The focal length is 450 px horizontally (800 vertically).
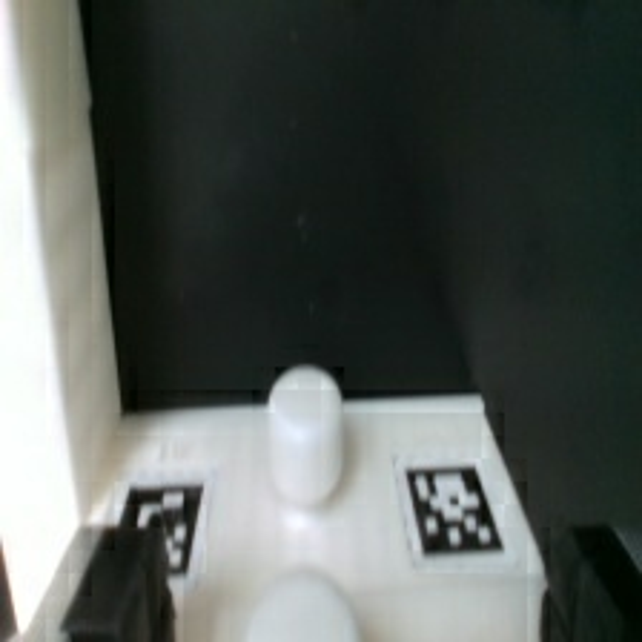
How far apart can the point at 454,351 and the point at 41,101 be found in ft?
0.39

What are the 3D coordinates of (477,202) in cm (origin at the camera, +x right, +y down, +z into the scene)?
(4.4, -1.9, 13.3)

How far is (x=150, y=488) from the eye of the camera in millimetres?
108

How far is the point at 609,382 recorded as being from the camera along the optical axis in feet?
0.49

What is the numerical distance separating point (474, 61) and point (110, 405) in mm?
117

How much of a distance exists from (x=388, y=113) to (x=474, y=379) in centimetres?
5.7

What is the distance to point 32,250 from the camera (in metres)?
0.10

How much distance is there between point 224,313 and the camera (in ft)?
0.45

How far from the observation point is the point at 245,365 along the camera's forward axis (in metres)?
0.14

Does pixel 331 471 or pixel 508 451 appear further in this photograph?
pixel 508 451

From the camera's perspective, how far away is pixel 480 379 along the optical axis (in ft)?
0.48

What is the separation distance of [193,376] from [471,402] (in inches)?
3.49

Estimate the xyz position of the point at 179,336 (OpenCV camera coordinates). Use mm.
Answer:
(-44, 4, 138)

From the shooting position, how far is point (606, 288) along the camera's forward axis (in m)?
0.14

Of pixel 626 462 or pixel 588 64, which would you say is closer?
pixel 588 64

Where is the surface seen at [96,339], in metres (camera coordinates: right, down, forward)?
(-0.064, 0.004, 0.126)

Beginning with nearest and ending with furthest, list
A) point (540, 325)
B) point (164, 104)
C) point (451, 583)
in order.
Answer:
point (451, 583) → point (164, 104) → point (540, 325)

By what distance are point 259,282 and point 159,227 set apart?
0.03 m

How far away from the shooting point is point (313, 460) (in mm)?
99

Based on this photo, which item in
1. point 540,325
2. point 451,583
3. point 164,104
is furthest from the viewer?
point 540,325

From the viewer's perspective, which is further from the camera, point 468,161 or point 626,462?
point 626,462

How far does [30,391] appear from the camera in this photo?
0.11 m
